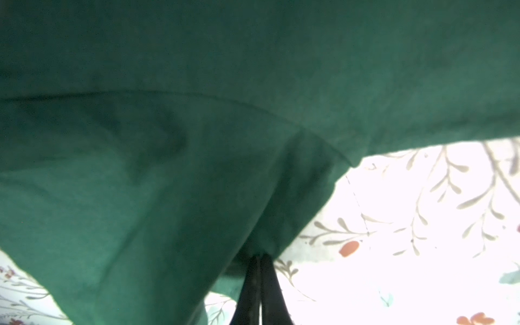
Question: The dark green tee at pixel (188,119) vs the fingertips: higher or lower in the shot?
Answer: higher

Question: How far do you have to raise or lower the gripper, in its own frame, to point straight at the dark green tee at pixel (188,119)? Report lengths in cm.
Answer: up by 7.0 cm

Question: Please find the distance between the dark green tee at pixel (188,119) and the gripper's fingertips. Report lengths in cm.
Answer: 7.6 cm

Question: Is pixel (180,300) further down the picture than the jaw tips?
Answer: yes

